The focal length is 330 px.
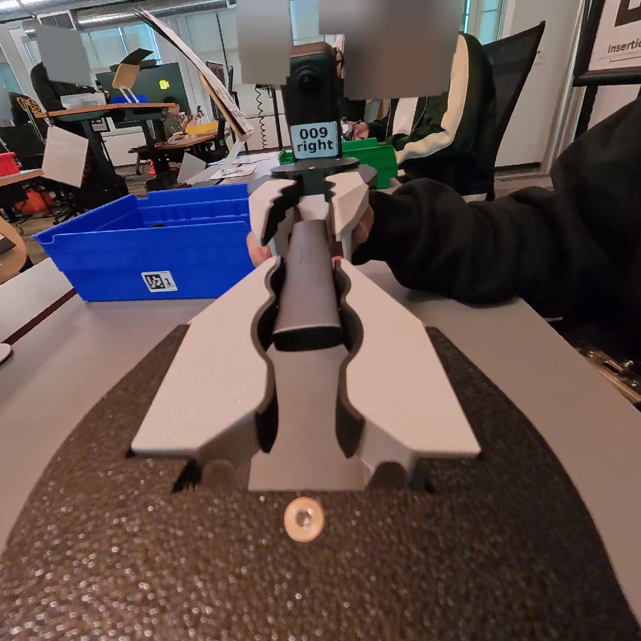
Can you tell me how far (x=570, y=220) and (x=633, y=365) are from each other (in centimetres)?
14.9

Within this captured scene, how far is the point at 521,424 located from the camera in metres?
0.07

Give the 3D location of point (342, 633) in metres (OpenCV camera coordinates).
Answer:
(0.003, 0.038, 0.043)

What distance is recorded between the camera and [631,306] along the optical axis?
12.37 inches

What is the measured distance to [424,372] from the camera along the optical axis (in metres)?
0.08

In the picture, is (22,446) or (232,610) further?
(22,446)

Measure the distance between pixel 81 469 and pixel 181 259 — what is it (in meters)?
0.36

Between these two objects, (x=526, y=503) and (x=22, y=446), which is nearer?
(x=526, y=503)

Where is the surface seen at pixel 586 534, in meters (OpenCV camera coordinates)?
(0.042, 0.034, 0.057)

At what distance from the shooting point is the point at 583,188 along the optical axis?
12.62 inches

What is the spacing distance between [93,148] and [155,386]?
3.67m

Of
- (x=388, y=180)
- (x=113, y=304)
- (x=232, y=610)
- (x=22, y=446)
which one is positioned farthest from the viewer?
(x=388, y=180)

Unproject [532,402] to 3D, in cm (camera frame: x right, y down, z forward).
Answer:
(15.0, 5.7, 24.6)

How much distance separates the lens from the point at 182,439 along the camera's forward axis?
6.6 centimetres

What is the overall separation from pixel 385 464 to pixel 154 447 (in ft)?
0.15

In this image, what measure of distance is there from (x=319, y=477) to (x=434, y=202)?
0.27 m

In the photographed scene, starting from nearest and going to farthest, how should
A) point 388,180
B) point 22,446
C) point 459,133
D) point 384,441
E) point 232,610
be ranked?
point 232,610 < point 384,441 < point 22,446 < point 388,180 < point 459,133

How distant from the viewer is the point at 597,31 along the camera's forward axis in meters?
0.55

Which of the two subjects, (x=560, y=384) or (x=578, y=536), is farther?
(x=560, y=384)

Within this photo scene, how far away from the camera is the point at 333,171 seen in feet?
0.80

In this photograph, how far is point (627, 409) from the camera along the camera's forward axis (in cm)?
23.4

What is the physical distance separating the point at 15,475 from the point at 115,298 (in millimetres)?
253

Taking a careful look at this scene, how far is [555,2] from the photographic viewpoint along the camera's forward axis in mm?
2863
